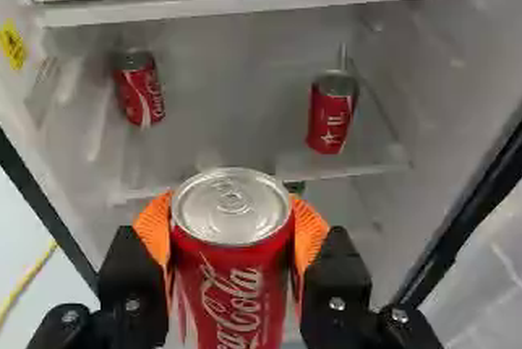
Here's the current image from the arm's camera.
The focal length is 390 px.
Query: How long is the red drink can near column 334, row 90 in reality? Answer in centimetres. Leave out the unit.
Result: 10.9
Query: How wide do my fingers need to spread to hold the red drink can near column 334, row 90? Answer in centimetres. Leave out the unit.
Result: 5.1
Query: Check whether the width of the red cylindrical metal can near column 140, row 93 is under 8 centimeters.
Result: yes
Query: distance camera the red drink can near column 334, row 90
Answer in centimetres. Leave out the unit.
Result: 47.0
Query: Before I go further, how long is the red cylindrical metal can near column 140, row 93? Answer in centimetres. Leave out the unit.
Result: 11.2
